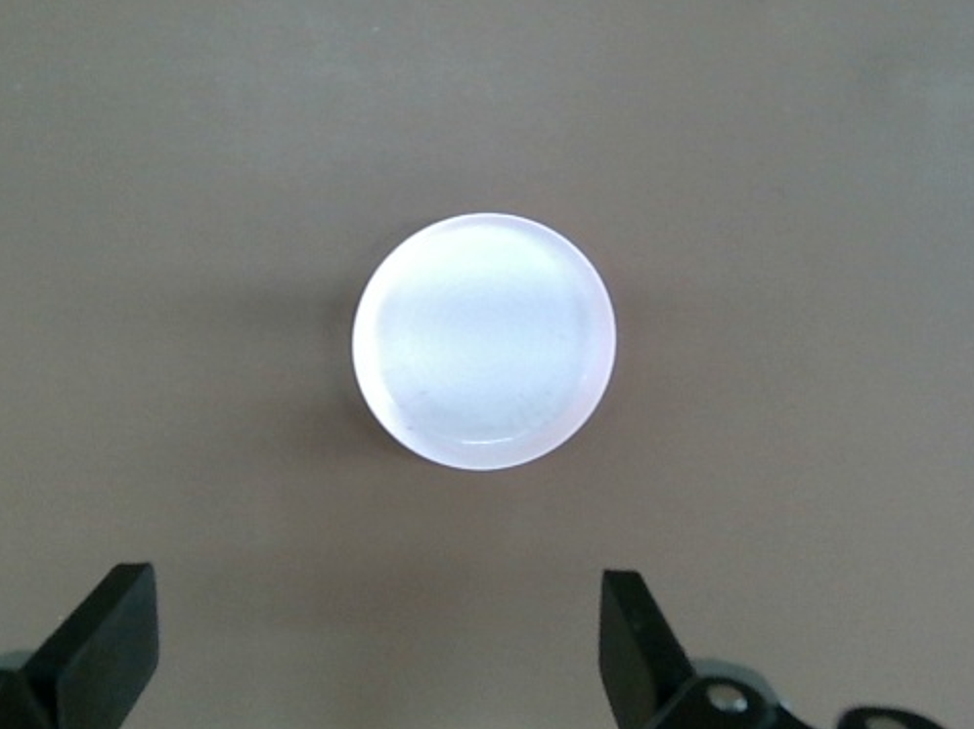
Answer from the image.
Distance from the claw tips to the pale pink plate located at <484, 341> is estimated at 0.39m.
